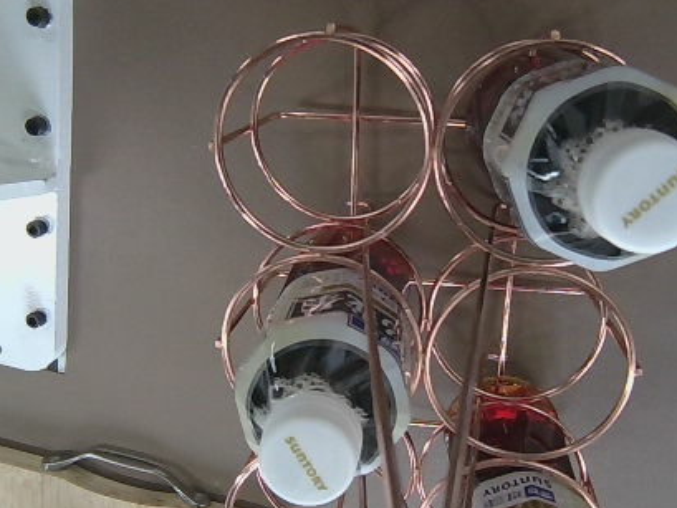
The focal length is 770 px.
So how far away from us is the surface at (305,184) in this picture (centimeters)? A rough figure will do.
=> 43 centimeters
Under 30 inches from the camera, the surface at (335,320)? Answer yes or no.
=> yes
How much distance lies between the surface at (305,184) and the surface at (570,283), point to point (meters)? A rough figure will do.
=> 0.15 meters
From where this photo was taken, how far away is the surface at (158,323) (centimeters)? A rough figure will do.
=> 47 centimeters
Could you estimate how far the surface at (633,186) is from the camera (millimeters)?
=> 231 millimeters
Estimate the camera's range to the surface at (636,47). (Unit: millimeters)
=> 373 millimeters
